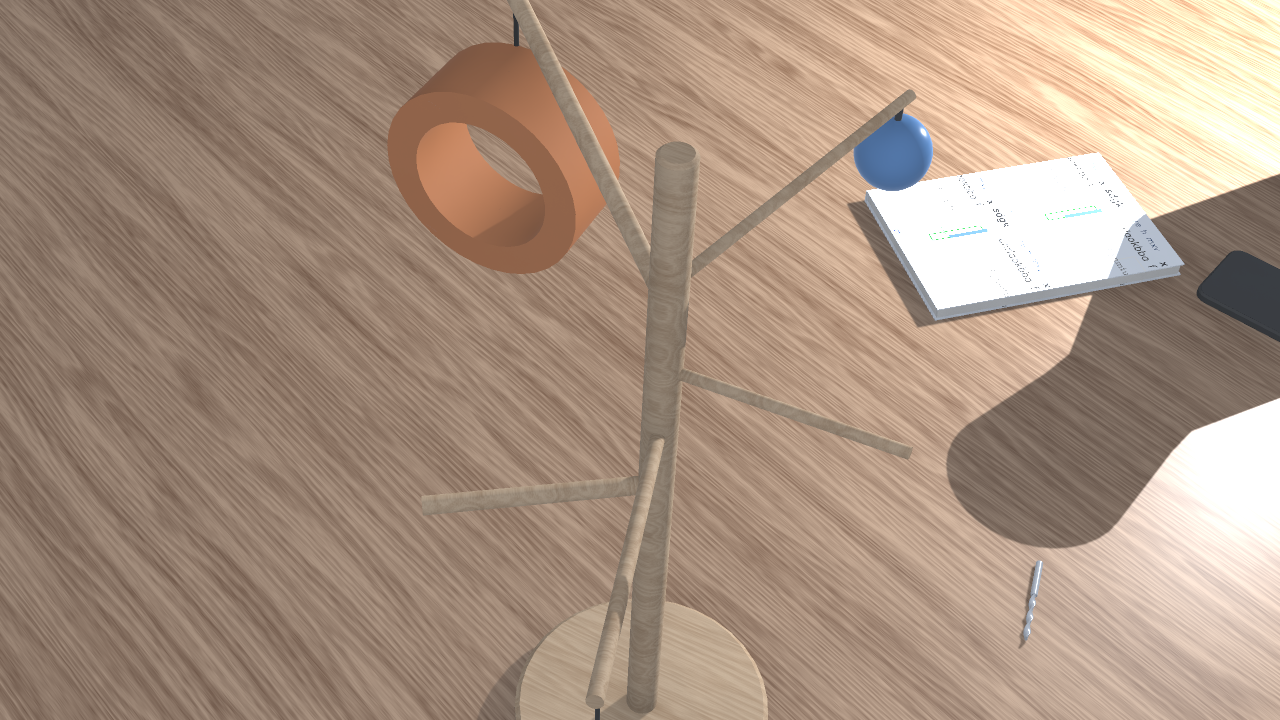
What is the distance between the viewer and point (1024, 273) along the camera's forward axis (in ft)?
4.06

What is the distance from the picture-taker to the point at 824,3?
151.6 cm

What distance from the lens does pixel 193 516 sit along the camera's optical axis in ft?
3.47

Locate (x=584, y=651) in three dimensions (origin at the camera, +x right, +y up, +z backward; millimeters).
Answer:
(-35, -182, -978)

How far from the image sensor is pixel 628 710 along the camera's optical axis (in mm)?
950

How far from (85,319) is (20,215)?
141 mm

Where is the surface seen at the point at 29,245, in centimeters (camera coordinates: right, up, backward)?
(-48.2, 9.0, -123.9)

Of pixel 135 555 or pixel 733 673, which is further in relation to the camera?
pixel 135 555

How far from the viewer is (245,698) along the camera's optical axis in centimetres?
96.3

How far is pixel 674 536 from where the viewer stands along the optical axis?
3.480 ft

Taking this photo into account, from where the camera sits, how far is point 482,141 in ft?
4.43

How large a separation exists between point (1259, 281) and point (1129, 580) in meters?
0.33

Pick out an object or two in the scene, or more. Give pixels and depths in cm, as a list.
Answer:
- book (1021, 235): 127.0 cm

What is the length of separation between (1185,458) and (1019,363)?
139 millimetres

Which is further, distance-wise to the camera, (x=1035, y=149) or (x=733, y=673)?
(x=1035, y=149)

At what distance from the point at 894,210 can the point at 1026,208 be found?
0.362ft

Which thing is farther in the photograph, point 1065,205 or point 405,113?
point 1065,205

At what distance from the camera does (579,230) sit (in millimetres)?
797
